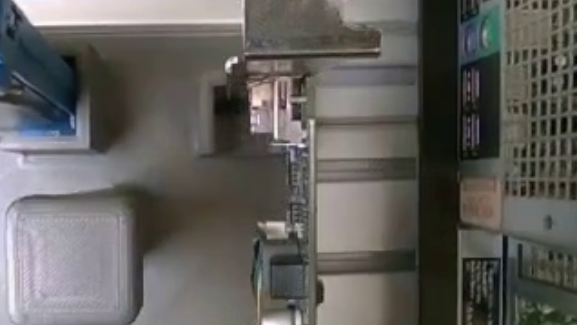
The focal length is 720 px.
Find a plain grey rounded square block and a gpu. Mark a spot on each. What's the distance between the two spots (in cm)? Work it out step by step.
Plain grey rounded square block: at (77, 260), depth ≈ 15.4 cm
Gpu: at (282, 291), depth ≈ 14.4 cm
Offset across the image ≈ 4.4 cm
Depth offset = 15.4 - 14.4 = 1.0 cm
Straight-line distance = √(offset across the image² + depth offset²) = √(4.4² + 1.0²) = 4.5 cm
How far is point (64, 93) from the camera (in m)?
0.24
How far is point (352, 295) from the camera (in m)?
0.30
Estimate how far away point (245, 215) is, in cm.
29.7
